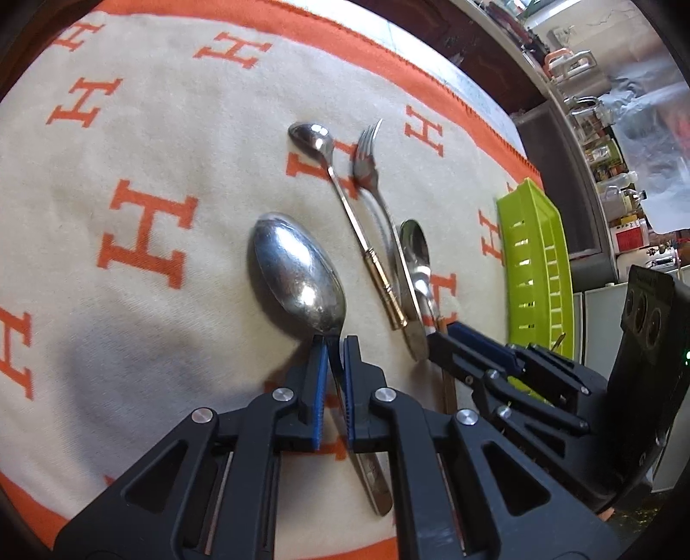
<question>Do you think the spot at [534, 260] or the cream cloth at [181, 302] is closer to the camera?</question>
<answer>the cream cloth at [181, 302]</answer>
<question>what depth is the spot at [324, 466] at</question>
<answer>0.11 m</answer>
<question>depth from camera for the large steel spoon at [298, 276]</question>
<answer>0.11 m</answer>
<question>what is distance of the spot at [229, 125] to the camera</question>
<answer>0.12 m</answer>
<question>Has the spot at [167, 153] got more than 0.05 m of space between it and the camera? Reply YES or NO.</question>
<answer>YES</answer>
